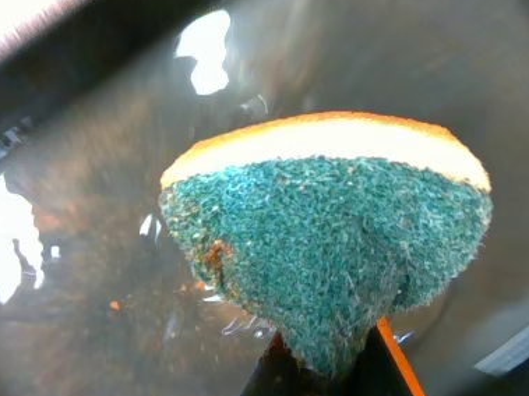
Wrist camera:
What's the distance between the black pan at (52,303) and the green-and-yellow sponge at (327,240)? 13.5 cm.
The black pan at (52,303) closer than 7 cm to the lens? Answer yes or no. No.
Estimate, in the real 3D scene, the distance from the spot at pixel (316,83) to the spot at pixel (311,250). 9.8 cm.
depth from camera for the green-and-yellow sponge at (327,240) 7.3 cm.
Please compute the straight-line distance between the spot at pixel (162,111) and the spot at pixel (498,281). 14.0 cm.
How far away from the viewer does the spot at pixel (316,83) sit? 15.8 cm.
